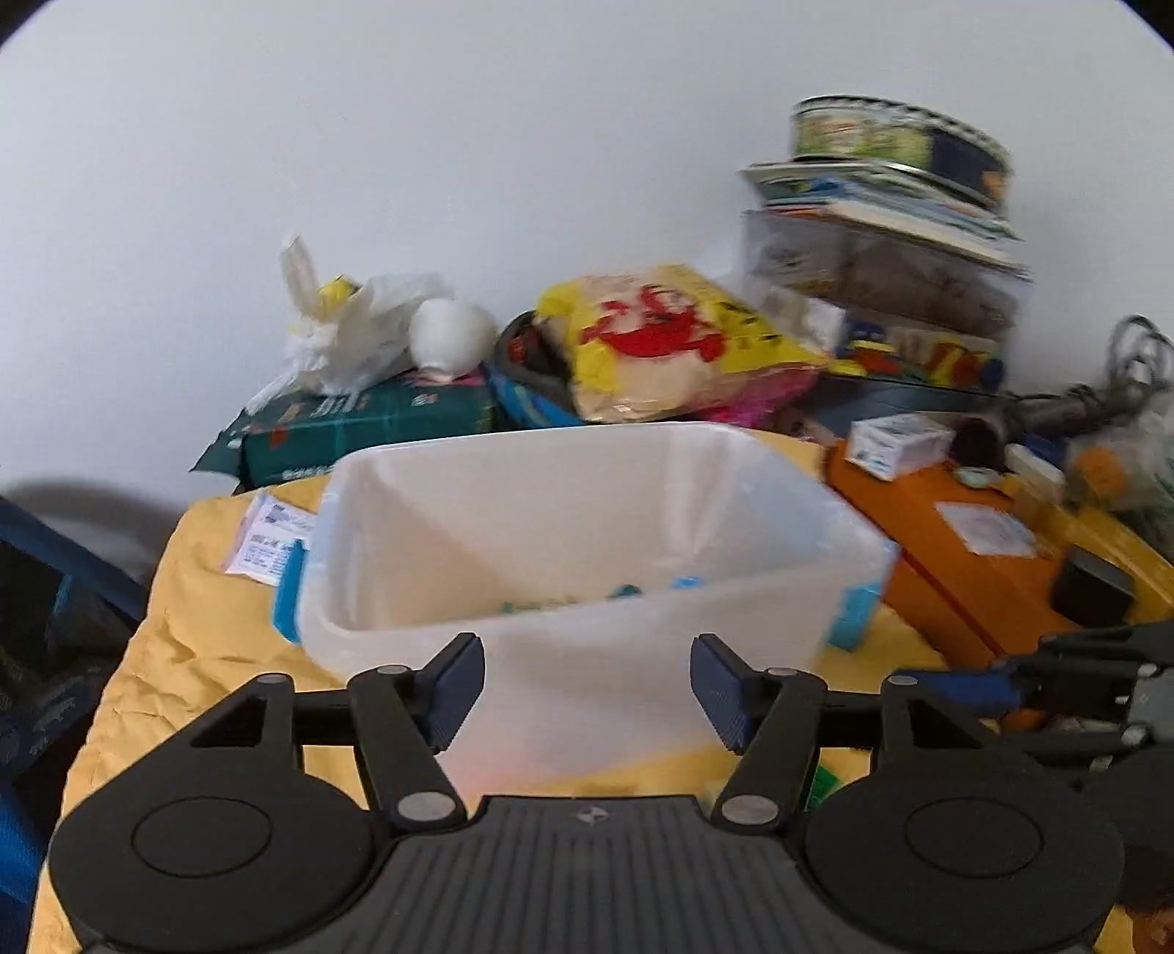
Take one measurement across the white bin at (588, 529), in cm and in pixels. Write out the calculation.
Actual size ≈ 21.2 cm
Opposite edges: (579, 427), (609, 770)
Size in the image = √((609 - 579)² + (770 - 427)²) = 344 px
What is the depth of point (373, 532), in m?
0.322
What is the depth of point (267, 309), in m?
0.575
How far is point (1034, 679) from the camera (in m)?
0.135
